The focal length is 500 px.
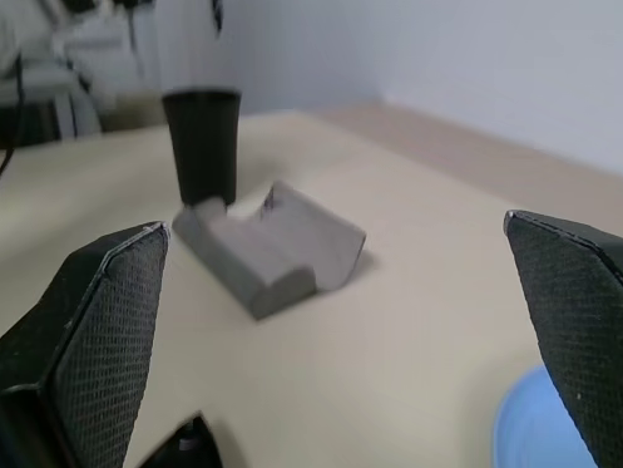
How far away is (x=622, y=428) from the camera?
0.070 meters

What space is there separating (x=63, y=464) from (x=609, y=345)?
0.075 m

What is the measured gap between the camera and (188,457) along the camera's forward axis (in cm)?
24.5

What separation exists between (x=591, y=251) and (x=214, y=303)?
0.335 metres

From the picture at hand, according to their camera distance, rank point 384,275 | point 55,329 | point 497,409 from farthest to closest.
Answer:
point 384,275 > point 497,409 > point 55,329

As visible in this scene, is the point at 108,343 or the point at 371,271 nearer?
the point at 108,343

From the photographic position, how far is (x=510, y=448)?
268 millimetres

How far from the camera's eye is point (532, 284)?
9.3 centimetres

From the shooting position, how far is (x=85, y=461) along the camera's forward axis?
0.064 m

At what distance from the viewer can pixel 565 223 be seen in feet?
0.284

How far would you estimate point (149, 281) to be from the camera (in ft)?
0.293

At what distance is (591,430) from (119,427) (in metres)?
0.070

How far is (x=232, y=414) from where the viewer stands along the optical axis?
0.956ft

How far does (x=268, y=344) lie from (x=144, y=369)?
26.9cm

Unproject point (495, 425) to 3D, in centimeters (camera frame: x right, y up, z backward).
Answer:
(9.9, -10.3, -27.5)

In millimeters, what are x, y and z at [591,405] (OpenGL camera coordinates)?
(41, -25, -76)

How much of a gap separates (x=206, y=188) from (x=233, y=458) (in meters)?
0.310

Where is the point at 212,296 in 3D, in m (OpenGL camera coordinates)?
(-0.078, -0.049, -0.392)

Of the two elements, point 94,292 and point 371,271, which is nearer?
point 94,292

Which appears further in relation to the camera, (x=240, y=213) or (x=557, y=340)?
(x=240, y=213)

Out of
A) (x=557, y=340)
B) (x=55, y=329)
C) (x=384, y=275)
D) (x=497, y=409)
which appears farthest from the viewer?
(x=384, y=275)

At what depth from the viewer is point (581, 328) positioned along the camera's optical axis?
78 millimetres

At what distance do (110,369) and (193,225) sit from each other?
380 mm
